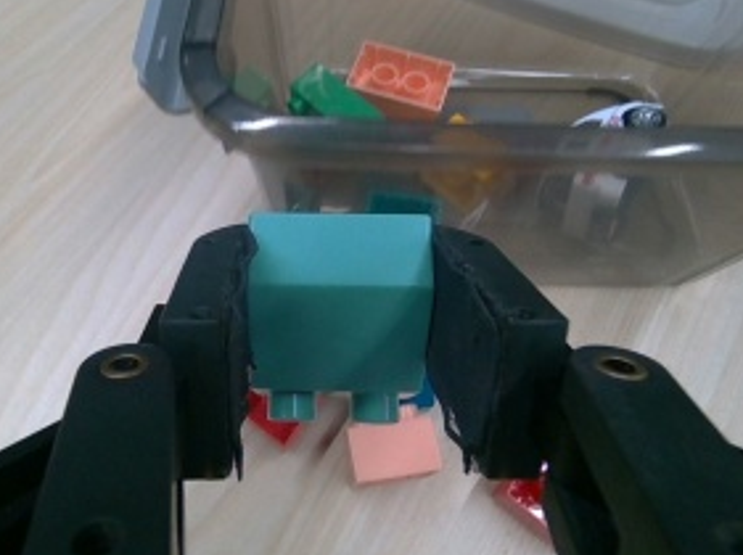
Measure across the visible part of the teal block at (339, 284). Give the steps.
Real span ≈ 3.4 cm
Endpoints: (339, 215), (339, 392)
Span in pixels = 392 − 215 = 177 px
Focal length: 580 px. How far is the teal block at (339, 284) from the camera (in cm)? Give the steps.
Depth = focal length × real span ÷ span in pixels = 580 × 3.4 ÷ 177 = 11.1 cm
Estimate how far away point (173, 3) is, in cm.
19.9
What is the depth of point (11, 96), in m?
0.33
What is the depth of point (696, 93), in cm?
30.5
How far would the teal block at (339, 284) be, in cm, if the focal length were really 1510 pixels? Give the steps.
Depth = focal length × real span ÷ span in pixels = 1510 × 3.4 ÷ 177 = 29.0 cm
